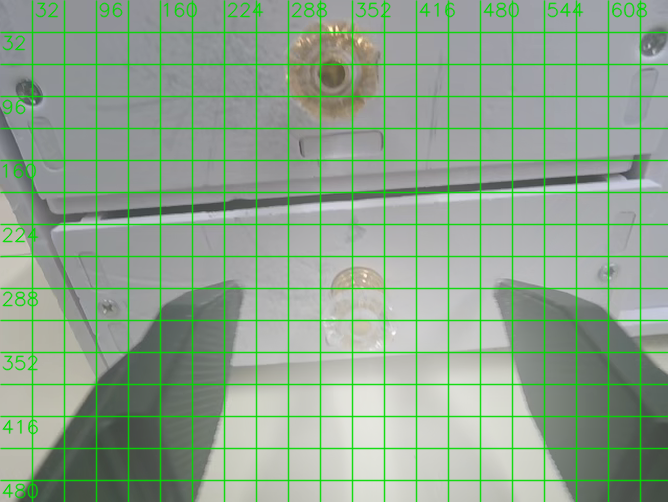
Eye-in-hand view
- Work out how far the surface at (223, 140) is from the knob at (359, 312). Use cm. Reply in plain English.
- Straight-line distance, the surface at (223, 140) to the knob at (359, 312): 5.0 cm.
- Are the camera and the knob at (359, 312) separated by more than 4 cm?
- Yes.
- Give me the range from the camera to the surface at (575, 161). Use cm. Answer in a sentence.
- Relative to the camera, the surface at (575, 161) sits at a depth of 9.7 cm.
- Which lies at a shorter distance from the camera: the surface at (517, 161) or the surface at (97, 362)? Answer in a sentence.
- The nearer to the camera, of the surface at (517, 161) and the surface at (97, 362), is the surface at (517, 161).
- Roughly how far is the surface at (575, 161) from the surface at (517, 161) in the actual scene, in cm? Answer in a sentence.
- The Euclidean distance from the surface at (575, 161) to the surface at (517, 161) measures 1.5 cm.
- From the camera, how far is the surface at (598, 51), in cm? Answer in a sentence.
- The camera is separated from the surface at (598, 51) by 8.5 cm.
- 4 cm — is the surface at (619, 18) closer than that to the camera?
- No.
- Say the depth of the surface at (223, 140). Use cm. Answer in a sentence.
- The depth of the surface at (223, 140) is 9.2 cm.
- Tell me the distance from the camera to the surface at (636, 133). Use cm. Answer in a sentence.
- From the viewpoint of this photo, the surface at (636, 133) is 9.3 cm away.
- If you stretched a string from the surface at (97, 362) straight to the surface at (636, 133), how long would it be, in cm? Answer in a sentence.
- The actual distance between the surface at (97, 362) and the surface at (636, 133) is close to 15.4 cm.
